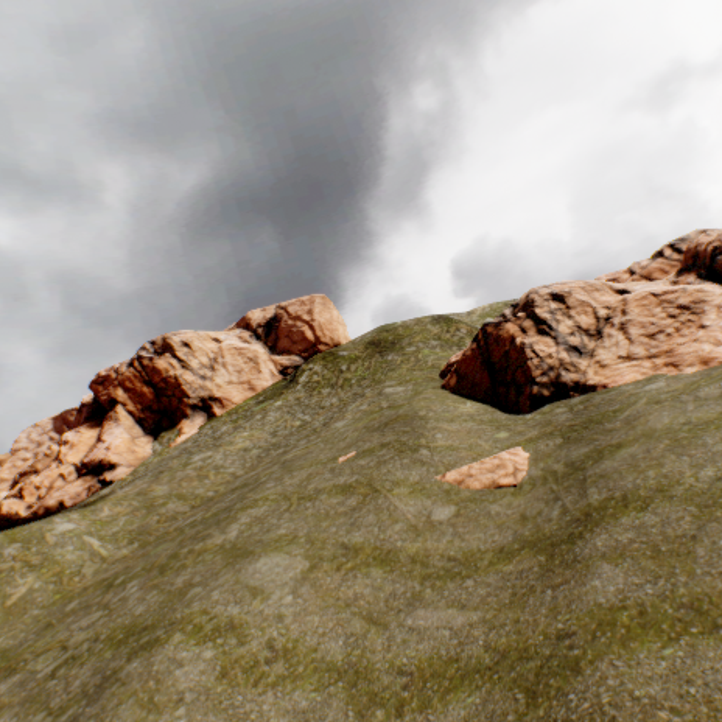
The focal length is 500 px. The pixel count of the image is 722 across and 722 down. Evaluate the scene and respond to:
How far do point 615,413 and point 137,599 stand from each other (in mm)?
15363

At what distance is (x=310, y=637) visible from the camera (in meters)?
10.9

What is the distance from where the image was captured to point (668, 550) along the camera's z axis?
26.5ft

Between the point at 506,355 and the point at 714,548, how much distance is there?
1737 centimetres

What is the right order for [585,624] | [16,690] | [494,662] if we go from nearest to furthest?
[585,624] → [494,662] → [16,690]

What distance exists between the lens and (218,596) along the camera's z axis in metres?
13.0

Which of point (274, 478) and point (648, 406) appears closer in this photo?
point (648, 406)

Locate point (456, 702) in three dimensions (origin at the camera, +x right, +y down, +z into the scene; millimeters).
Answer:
(1495, 5147, 7904)

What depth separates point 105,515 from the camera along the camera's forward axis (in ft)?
87.8

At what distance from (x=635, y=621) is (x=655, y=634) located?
1.19 ft

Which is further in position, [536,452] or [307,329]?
[307,329]

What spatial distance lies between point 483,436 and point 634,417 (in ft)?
21.0

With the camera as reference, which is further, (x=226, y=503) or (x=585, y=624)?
(x=226, y=503)

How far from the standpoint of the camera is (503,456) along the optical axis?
53.3 ft

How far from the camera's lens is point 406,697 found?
8.54 metres

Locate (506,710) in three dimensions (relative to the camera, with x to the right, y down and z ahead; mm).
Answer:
(2052, 4813, 7157)

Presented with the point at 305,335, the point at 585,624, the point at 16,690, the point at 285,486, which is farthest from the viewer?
the point at 305,335

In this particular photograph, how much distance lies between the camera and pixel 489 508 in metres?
13.8

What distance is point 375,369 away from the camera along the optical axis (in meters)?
40.9

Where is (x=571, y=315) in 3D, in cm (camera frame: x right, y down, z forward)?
(1075, -233, 2421)

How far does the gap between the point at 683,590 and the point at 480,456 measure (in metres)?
10.2

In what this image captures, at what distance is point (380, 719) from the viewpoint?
27.4 feet

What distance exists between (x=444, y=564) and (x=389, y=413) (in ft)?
47.1
